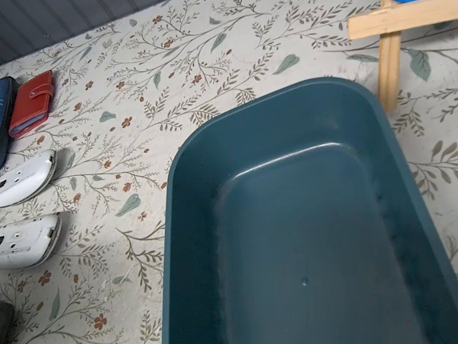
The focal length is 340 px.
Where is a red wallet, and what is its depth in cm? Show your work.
Location: (34, 97)
Edge pixels: (25, 134), (40, 74)
Apparent size = sqrt((40 - 25)^2 + (134 - 74)^2) = 62 px
True size ≈ 10.8 cm
Depth = focal length * true size / apparent size = 340 * 10.8 / 62 = 59.2 cm
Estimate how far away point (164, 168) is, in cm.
38.5
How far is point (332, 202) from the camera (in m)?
0.273
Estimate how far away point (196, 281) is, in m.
0.254
